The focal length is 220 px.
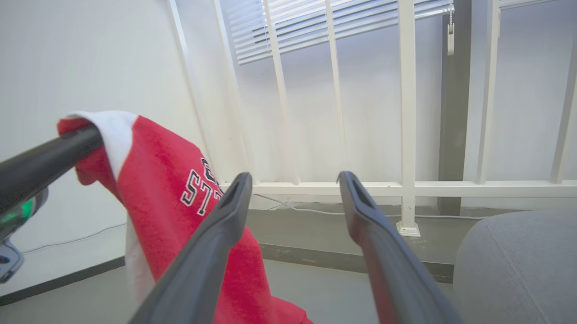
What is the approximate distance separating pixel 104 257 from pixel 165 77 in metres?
0.776

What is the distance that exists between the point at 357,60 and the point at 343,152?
0.389 metres

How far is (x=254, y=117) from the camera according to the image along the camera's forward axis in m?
1.102

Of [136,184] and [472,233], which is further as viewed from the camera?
[472,233]

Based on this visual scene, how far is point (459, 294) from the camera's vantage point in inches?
17.29

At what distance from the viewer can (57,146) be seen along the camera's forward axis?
11.7 centimetres

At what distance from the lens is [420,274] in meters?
0.062

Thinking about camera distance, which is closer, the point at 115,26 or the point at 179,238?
the point at 179,238

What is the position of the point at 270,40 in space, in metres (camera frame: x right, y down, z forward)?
(-0.057, -0.398, 0.717)

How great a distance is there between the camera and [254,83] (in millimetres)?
1040

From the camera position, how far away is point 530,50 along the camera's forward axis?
0.645 metres

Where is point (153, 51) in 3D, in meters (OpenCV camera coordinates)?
(-0.506, -0.418, 0.814)

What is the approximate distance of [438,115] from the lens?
825 millimetres

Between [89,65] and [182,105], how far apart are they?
0.320m

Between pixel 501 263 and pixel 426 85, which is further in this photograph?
pixel 426 85

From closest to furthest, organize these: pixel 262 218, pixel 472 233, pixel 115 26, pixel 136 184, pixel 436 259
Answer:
1. pixel 136 184
2. pixel 472 233
3. pixel 436 259
4. pixel 115 26
5. pixel 262 218

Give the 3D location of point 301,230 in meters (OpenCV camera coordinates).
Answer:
(0.052, 0.275, 0.884)

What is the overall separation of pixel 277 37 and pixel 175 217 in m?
0.767

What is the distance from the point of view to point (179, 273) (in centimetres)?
6.0

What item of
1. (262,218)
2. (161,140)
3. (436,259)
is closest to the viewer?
(161,140)

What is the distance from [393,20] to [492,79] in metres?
0.329

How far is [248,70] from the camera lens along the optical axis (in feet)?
3.371

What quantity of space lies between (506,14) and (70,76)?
140.0 centimetres
